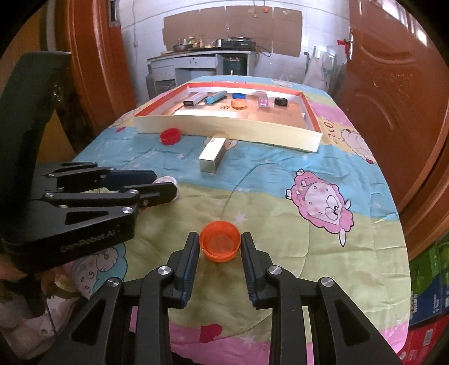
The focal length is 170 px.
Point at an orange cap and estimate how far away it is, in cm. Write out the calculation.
Position in the image: (220, 238)
Endpoints: (220, 220), (220, 262)
Size in pixels = 262 − 220 = 42 px
Physical size ≈ 3.0 cm
Distance = focal length × physical size ÷ size in pixels = 170 × 3.0 ÷ 42 = 12.1 cm
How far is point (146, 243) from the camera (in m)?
0.136
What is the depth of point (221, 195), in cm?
16.9
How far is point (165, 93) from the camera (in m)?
0.444
